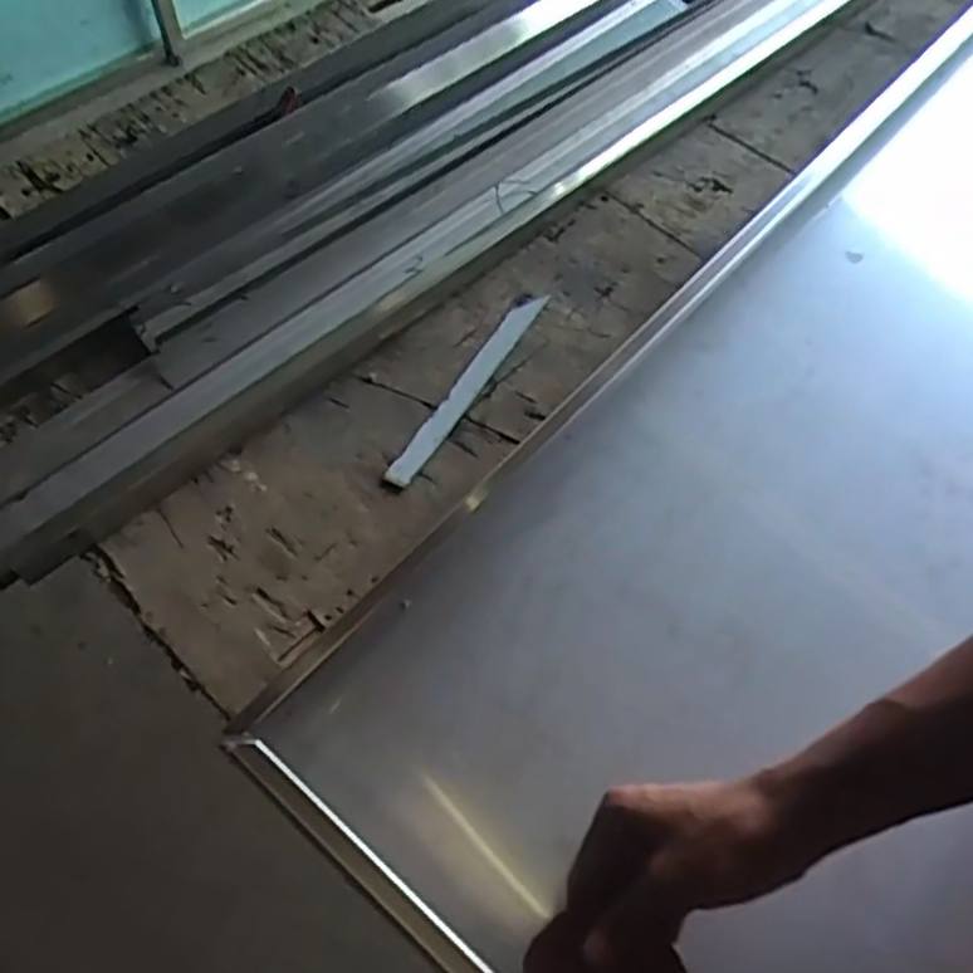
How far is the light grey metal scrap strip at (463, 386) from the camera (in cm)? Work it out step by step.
Edge pixels: (536, 298), (392, 486)
Actual size: about 18.7 cm
Apparent size = sqrt((536 - 392)^2 + (486 - 298)^2) = 237 px
Focal length: about 860 px
Distance from the camera = focal length * actual size / apparent size = 860 * 18.7 / 237 = 67.9 cm
